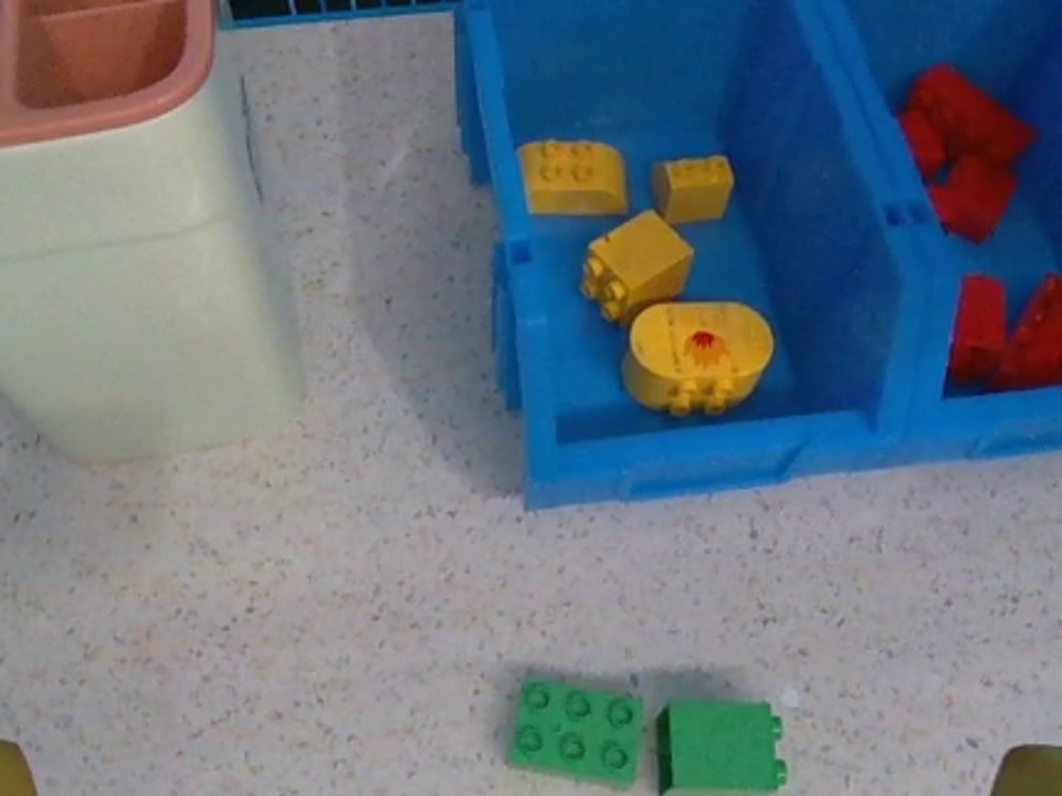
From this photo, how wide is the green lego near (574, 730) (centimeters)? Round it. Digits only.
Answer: 3
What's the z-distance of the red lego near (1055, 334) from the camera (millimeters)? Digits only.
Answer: 439
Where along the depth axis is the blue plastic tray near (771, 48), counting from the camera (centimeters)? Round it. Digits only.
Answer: 44
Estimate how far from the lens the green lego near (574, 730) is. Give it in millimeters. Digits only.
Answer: 366
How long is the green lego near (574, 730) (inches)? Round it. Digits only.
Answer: 2
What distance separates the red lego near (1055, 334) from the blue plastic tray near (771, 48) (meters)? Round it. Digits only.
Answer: 0.19
